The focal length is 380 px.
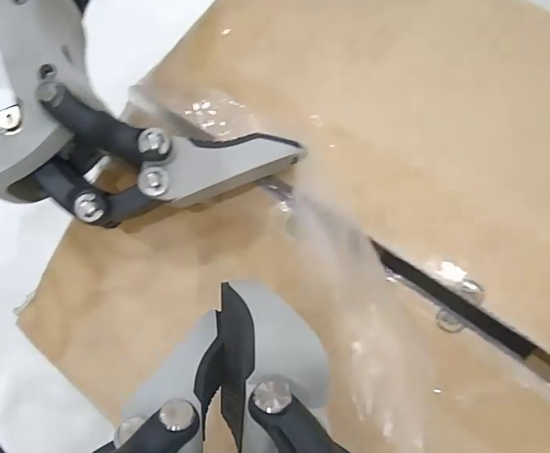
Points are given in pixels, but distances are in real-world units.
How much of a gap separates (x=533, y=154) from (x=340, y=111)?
7.4 centimetres

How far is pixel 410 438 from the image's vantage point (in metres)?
0.128

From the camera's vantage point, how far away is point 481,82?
0.167m

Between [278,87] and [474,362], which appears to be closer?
[474,362]

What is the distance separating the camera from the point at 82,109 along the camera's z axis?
11.8cm

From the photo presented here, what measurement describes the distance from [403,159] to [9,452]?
405 millimetres

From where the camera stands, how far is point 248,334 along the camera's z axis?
9.0cm

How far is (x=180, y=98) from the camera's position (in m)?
0.173

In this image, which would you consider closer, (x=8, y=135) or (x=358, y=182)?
(x=8, y=135)

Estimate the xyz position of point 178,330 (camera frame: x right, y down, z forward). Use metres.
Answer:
(-0.043, 0.046, 0.156)

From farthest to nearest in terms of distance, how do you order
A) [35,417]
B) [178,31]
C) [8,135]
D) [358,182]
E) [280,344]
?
1. [178,31]
2. [35,417]
3. [358,182]
4. [8,135]
5. [280,344]

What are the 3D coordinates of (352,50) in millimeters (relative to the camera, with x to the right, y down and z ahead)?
(31, -73, 178)

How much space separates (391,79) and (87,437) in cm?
35.2

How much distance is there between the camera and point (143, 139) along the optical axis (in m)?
0.125

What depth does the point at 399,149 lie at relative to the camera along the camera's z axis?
0.160m

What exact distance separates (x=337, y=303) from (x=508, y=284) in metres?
0.059

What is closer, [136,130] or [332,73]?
[136,130]

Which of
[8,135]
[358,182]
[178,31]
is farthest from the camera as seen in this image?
[178,31]

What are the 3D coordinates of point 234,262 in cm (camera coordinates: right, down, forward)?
(-1.8, 1.7, 15.6)

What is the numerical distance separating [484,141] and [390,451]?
121 millimetres

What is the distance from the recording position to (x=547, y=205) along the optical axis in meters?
0.148

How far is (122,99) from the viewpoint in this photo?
0.407 m

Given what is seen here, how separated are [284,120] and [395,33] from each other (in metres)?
0.061
